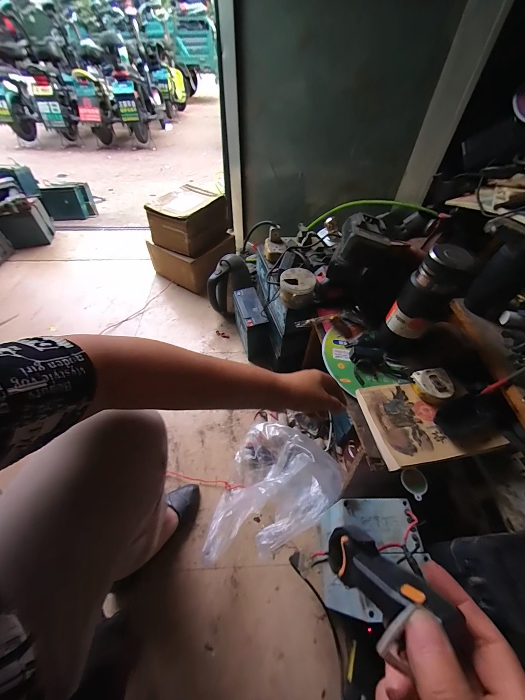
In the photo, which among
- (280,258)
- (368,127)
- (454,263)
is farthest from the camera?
(368,127)

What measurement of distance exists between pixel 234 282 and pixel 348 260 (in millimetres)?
476

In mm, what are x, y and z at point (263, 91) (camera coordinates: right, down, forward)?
(2, -873, 929)

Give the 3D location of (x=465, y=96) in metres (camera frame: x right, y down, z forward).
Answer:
(0.403, -0.504, 0.546)

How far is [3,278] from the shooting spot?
48.87 inches

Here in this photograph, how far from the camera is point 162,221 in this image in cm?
99.7

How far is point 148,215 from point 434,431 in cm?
109.7

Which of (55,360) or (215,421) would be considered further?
(215,421)

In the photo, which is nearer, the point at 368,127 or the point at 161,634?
the point at 161,634

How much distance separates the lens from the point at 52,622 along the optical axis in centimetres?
28.7

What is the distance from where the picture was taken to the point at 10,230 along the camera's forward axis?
131.6 centimetres

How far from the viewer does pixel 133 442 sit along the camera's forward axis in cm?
33.7

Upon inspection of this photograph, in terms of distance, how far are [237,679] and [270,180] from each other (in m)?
1.45

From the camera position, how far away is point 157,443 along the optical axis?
14.34 inches

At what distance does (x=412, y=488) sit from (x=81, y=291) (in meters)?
1.42

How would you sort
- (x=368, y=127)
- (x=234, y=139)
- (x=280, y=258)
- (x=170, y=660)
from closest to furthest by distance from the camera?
(x=170, y=660) → (x=280, y=258) → (x=368, y=127) → (x=234, y=139)

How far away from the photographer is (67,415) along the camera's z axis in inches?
9.29

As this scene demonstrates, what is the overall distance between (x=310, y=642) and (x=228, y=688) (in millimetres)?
165

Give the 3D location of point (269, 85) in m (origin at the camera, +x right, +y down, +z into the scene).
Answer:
(0.023, -0.873, 0.907)

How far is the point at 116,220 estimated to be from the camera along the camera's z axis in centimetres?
161.2

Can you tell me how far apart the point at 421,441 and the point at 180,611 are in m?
0.59

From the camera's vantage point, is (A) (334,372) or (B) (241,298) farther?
(B) (241,298)

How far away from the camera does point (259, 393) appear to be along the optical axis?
0.35m
